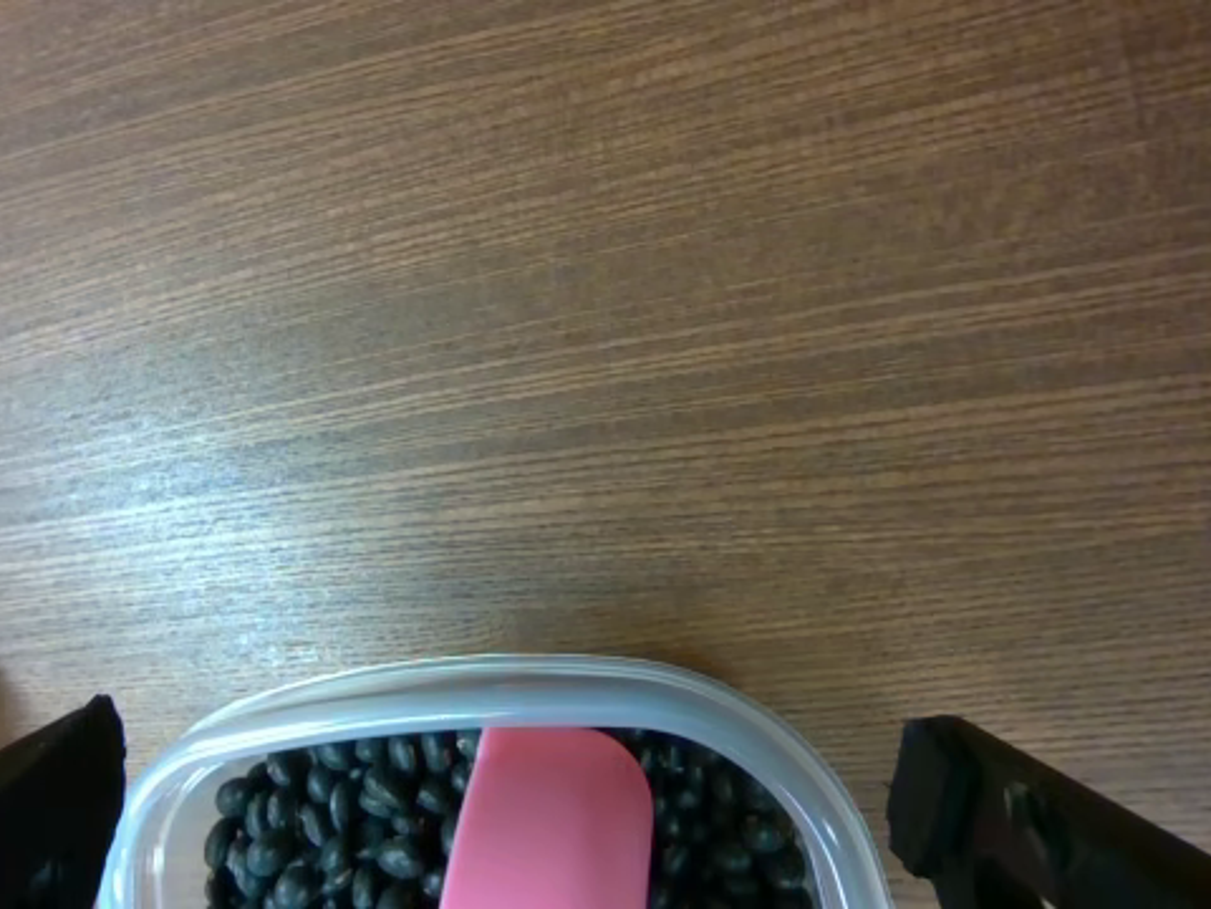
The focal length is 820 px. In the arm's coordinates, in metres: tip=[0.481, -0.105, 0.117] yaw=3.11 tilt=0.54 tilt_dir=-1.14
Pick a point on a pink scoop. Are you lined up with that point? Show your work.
Pink scoop: at (556, 824)
Where the gripper would land: (604, 657)
Offset right in the image ~ -0.007 m
Offset up in the image ~ -0.029 m
Image right, in the arm's axes = (cos(yaw), sin(yaw)) = (cos(3.11), sin(3.11)) = (-1.000, 0.032)
Image up, in the arm's axes = (-sin(yaw), cos(yaw)) = (-0.032, -1.000)
Move = offset right * image right + offset up * image up = -0.007 * (-1.000, 0.032) + (-0.029) * (-0.032, -1.000) = (0.008, 0.029) m
Target = tip + move = (0.481, -0.105) + (0.008, 0.029) = (0.489, -0.076) m
Distance to move = sqrt(0.008**2 + 0.029**2) = 0.030 m
Lined up (within 0.02 m)? 0.030 >= 0.02, so no
